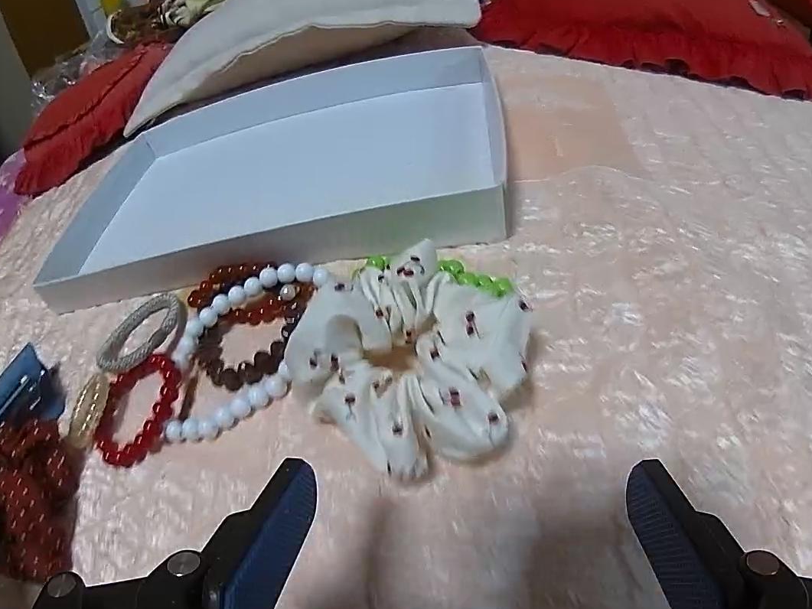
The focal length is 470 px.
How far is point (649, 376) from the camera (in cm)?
17.4
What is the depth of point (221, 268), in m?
0.228
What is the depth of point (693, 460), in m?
0.151
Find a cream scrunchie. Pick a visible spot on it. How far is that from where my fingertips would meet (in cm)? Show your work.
Where the fingertips would meet: pixel (467, 472), depth ≈ 12.9 cm
Cream scrunchie: pixel (465, 335), depth ≈ 15.7 cm
Ahead = object depth − fingertip depth = 15.7 − 12.9 = 2.8 cm
Right of the fingertips ≈ 0.0 cm
Down from the fingertips ≈ -3.9 cm
Distance = √(ahead² + right² + down²) = √(2.8² + 0.0² + (-3.9)²) = 4.8 cm
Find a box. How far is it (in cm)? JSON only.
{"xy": [359, 159], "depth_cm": 29.2}
